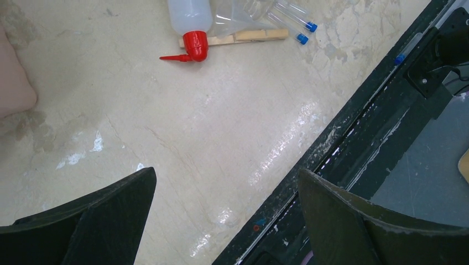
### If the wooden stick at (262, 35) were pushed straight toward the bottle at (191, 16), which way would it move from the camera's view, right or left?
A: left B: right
A: left

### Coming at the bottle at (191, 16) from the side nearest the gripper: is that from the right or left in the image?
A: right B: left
A: right

